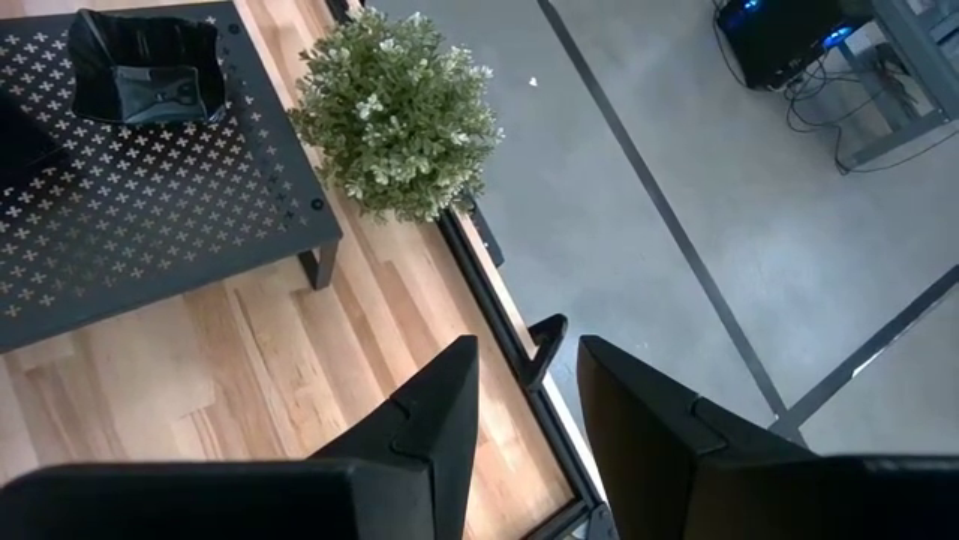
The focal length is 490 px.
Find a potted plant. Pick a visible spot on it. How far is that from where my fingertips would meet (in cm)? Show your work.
Where the fingertips would meet: at (535, 354), depth ≈ 10.9 cm
Potted plant: at (394, 113), depth ≈ 41.0 cm
Forward = object depth − fingertip depth = 41.0 − 10.9 = 30.1 cm
Right of the fingertips ≈ -8.9 cm
Down from the fingertips ≈ -15.2 cm
Distance = √(forward² + right² + down²) = √(30.1² + (-8.9)² + (-15.2)²) = 34.9 cm
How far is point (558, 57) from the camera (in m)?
2.035
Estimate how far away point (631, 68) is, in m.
2.182
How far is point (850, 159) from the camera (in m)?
2.504
